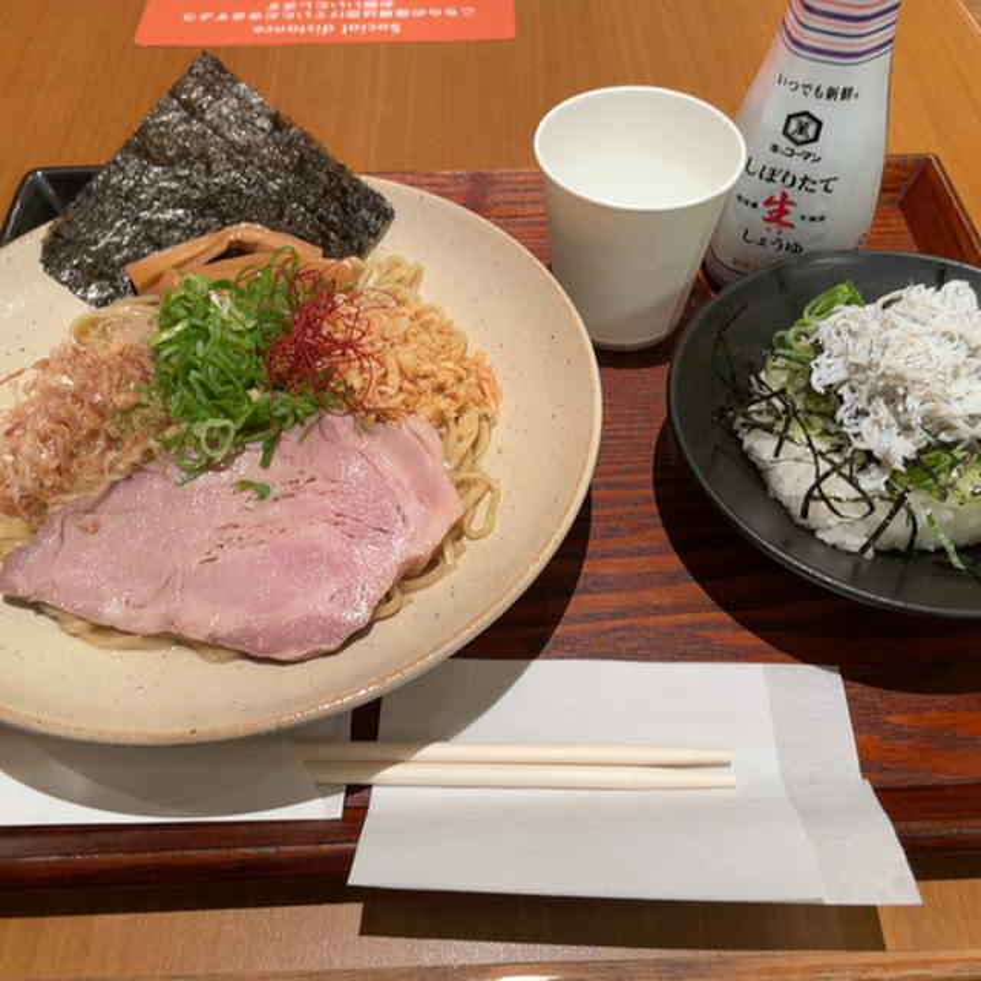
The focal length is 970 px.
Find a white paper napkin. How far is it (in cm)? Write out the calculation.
Position in the image: (639, 830)
Endpoints: (373, 788), (874, 797)
Size in the image = sqrt((874 - 373)^2 + (797 - 788)^2) = 501 px
Real size: about 13.9 cm
Distance from the camera = focal length * real size / size in the image = 970 * 13.9 / 501 = 26.9 cm
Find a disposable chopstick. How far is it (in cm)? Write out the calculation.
Position in the image: (511, 754)
Endpoints: (299, 745), (731, 757)
Size in the image = sqrt((731 - 299)^2 + (757 - 745)^2) = 432 px
Real size: about 12.3 cm
Distance from the camera = focal length * real size / size in the image = 970 * 12.3 / 432 = 27.6 cm
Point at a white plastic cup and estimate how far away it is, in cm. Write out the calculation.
Position in the image: (633, 203)
Endpoints: (621, 350), (646, 86)
Size in the image = sqrt((646 - 621)^2 + (350 - 86)^2) = 265 px
Real size: about 9.4 cm
Distance from the camera = focal length * real size / size in the image = 970 * 9.4 / 265 = 34.4 cm
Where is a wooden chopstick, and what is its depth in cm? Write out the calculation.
Position in the image: (515, 767)
Endpoints: (304, 761), (733, 776)
Size in the image = sqrt((733 - 304)^2 + (776 - 761)^2) = 429 px
Real size: about 12.2 cm
Distance from the camera = focal length * real size / size in the image = 970 * 12.2 / 429 = 27.6 cm
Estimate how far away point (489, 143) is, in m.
0.464
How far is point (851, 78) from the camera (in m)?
0.320
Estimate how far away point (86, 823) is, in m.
0.268
